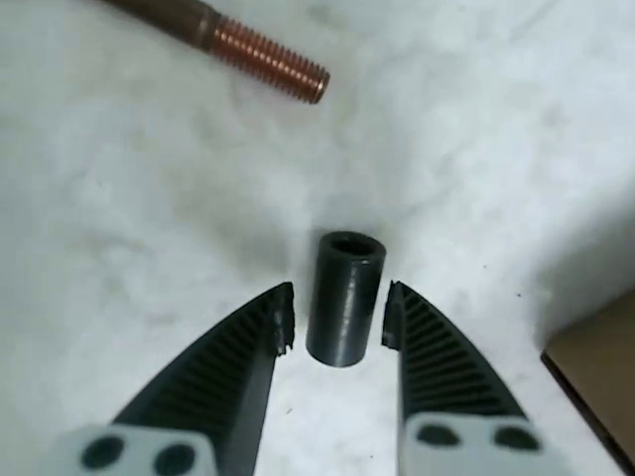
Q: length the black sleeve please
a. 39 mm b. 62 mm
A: a. 39 mm
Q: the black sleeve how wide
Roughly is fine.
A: 17 mm
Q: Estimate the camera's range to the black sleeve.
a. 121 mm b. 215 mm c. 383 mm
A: a. 121 mm
